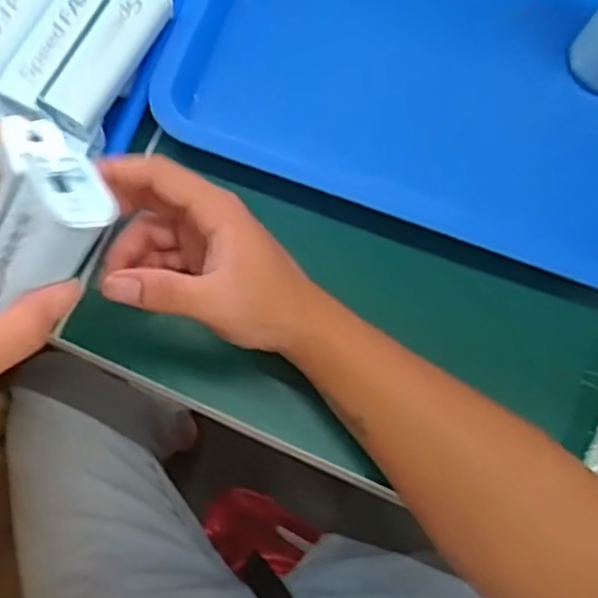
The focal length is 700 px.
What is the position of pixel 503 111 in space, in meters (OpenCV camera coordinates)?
(0.158, -0.149, 0.595)

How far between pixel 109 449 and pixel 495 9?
480mm

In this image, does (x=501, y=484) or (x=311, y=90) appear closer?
(x=501, y=484)

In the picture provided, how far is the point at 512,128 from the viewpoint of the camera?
0.59 meters

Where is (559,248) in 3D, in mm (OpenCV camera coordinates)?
(182, -35, 536)

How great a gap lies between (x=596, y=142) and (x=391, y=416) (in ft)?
0.86

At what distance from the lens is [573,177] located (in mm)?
536

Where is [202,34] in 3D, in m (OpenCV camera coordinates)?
(-0.065, -0.173, 0.463)

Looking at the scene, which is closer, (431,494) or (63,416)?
(431,494)

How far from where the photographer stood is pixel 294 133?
75.4 centimetres

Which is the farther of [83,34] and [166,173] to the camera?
[83,34]

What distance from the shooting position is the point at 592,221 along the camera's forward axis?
515 mm

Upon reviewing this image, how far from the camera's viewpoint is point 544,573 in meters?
0.36

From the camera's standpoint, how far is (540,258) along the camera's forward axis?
1.808 feet

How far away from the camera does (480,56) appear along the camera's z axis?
2.039ft

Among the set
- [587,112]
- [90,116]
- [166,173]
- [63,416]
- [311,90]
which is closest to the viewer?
[166,173]

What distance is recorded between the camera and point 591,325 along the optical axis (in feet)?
1.46

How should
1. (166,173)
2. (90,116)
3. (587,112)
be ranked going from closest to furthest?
(166,173)
(90,116)
(587,112)

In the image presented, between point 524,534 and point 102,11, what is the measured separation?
14.76 inches

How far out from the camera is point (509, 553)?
36.7 cm

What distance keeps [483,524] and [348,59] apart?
1.589 ft

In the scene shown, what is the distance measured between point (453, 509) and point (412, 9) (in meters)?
0.46

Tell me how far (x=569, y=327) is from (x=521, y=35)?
0.861 ft
